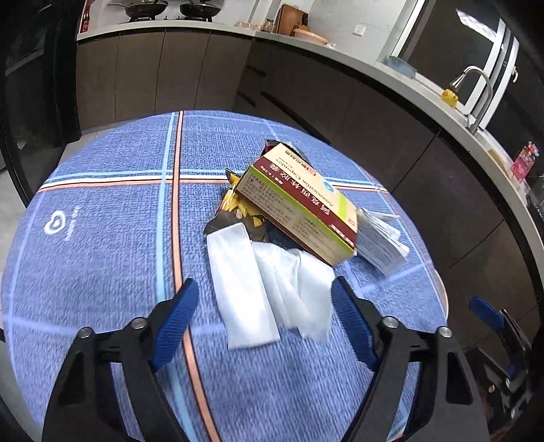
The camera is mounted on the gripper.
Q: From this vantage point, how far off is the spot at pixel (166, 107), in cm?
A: I'd estimate 120cm.
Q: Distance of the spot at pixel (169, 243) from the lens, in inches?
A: The spot at pixel (169, 243) sits about 6in away.
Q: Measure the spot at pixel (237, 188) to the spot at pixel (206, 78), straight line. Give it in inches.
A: Best guess: 59in.
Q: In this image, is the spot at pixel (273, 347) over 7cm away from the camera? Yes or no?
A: yes
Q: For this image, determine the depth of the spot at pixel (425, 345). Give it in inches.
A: Roughly 2in.
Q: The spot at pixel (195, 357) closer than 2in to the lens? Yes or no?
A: no
